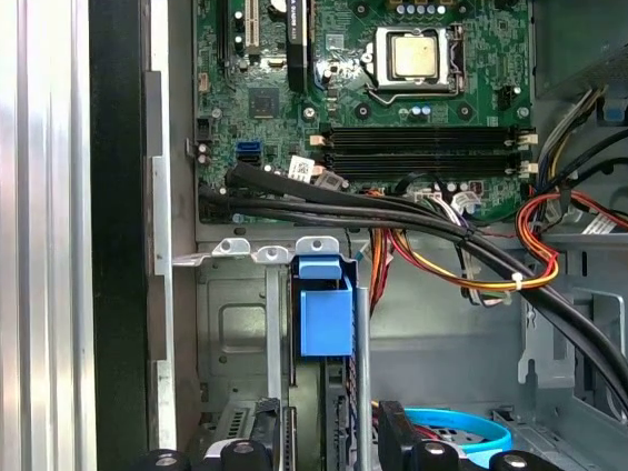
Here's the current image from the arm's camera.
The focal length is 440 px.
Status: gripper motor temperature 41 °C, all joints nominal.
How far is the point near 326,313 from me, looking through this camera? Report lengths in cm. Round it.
About 17 cm.
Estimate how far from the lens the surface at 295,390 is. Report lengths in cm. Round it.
About 18 cm.
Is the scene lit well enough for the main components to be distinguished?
Yes, the scene is lit well enough for the main components to be distinguished.
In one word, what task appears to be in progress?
Disassembly
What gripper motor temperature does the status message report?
The status message reports a gripper motor temperature of 41 °C.
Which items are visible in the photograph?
The photograph shows an open metal case containing a green circuit board, a processor, black memory slots, bundled cables and blue plastic parts, with gripper fingers at the lower edge.
